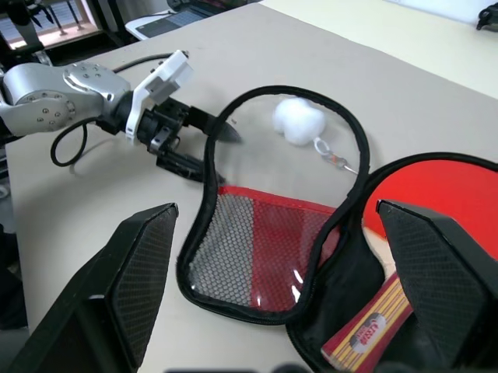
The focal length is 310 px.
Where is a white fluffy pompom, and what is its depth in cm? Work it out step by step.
Location: (301, 123)
Endpoints: (277, 107), (318, 136)
Span in the image = sqrt((318 - 277)**2 + (136 - 107)**2) = 50 px
Physical span ~ 6.6 cm
Distance = focal length * physical span / span in the image = 310 * 6.6 / 50 = 40.9 cm
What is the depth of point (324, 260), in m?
0.269
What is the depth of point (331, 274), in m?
0.259
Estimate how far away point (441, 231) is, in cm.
7.3
